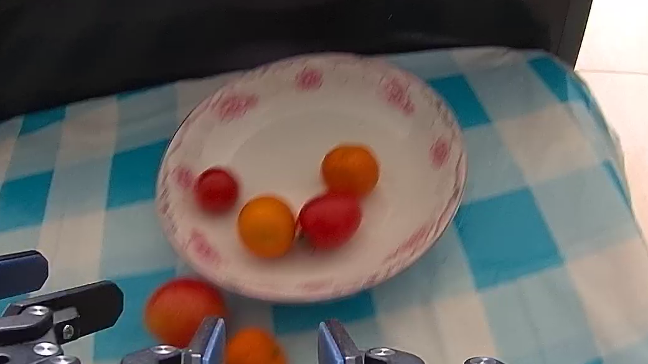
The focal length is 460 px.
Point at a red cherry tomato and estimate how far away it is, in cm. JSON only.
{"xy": [328, 219], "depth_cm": 23.7}
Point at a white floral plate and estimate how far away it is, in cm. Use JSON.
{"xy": [270, 127], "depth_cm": 31.2}
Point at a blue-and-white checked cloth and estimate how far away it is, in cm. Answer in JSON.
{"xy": [540, 276], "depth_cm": 21.9}
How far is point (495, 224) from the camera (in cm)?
24.4
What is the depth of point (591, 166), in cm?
23.9
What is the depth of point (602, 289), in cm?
20.2
